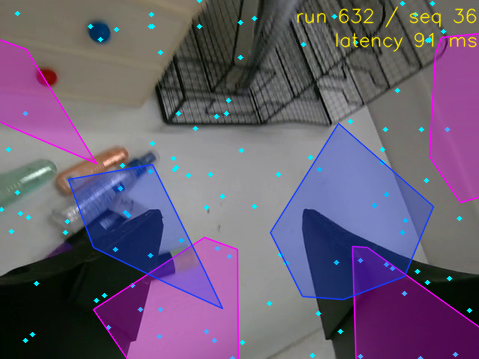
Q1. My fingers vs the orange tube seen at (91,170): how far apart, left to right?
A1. 0.161 m to the left

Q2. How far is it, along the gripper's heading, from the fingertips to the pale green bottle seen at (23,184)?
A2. 0.099 m

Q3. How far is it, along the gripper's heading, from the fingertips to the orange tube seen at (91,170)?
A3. 0.135 m

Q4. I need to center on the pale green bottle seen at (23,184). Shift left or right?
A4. left

